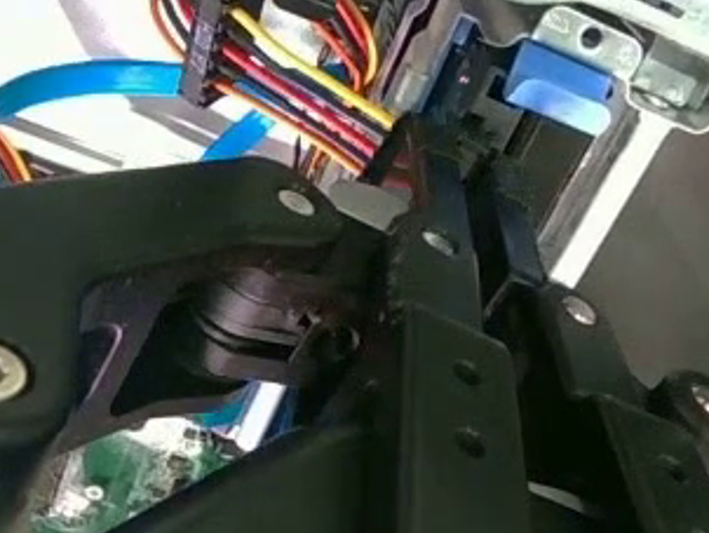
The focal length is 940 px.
Input: Compare the spot at column 588, row 172 with the spot at column 127, row 299: which one is closer to the camera?
Output: spot at column 127, row 299
Input: Okay, the spot at column 487, row 144 versus the spot at column 379, row 240: which one's closer to the camera?
Output: spot at column 379, row 240
Input: What is the true 3D distance from the spot at column 496, row 496 to the spot at column 588, row 172? [cm] Number only.
Output: 9.5
